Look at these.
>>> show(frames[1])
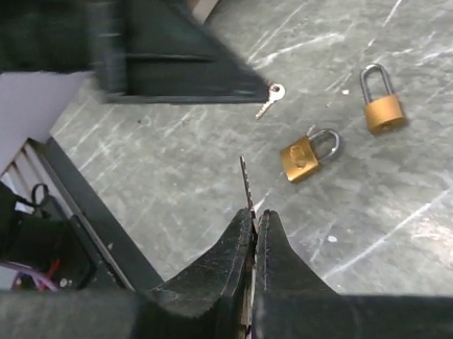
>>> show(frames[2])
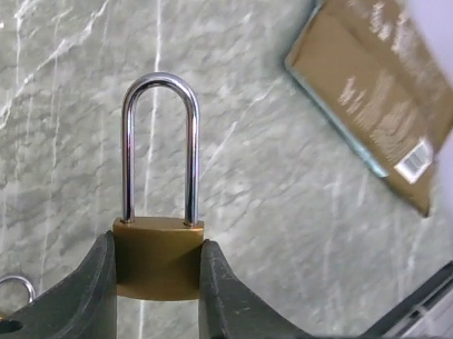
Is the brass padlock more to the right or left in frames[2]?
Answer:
left
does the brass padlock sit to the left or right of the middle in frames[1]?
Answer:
right
